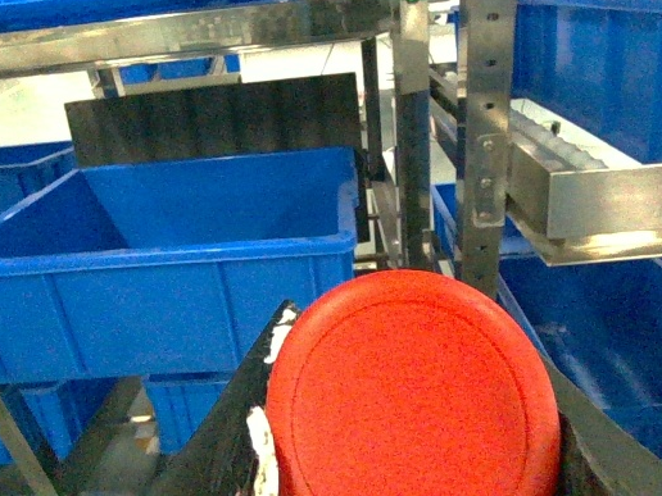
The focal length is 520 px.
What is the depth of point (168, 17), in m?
0.482
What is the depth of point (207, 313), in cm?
55.1
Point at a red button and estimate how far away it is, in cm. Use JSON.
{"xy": [411, 394], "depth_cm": 6.9}
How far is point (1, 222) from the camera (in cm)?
65.4
